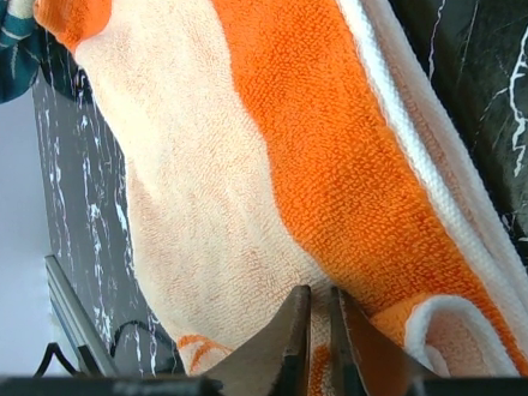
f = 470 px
### With 50 millimetres more along my pointing direction, would I still be short of the towel at pixel 292,147?
no

